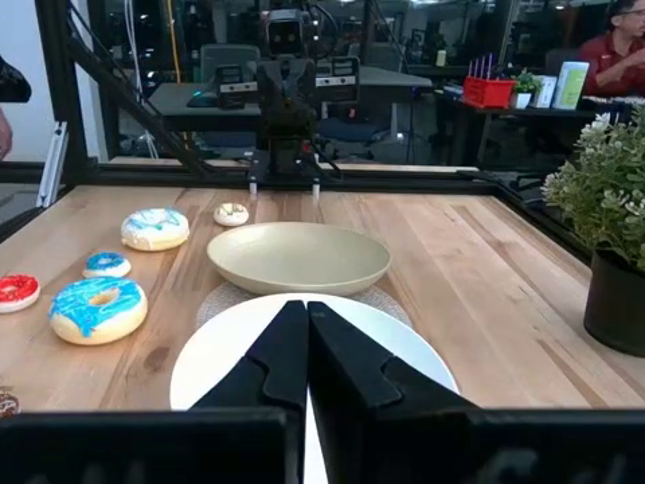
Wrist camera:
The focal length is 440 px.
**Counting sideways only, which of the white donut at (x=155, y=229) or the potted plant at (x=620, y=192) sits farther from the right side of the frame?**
The white donut.

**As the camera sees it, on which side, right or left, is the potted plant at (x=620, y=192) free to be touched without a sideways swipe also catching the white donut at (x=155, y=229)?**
Right.

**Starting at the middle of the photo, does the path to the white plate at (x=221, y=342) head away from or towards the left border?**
Towards.

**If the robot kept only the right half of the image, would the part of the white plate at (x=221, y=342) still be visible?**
No.

